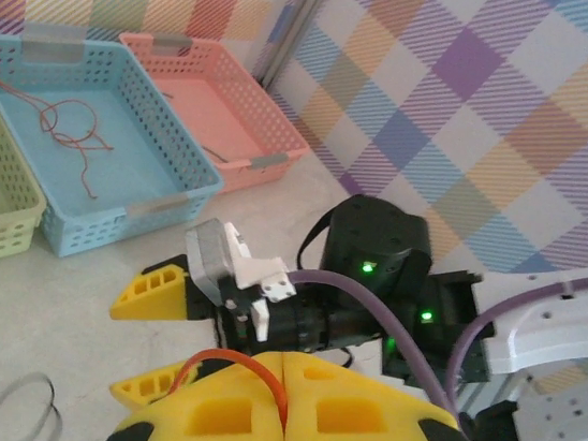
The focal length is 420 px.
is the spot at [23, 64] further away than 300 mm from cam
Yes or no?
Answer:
Yes.
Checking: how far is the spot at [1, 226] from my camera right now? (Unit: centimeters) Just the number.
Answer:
37.7
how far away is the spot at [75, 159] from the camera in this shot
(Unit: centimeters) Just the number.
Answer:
54.3
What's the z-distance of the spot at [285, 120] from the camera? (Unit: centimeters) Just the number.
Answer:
72.0
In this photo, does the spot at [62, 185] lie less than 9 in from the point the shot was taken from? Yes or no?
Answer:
No.
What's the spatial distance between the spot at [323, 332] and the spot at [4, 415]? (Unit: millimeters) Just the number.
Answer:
282
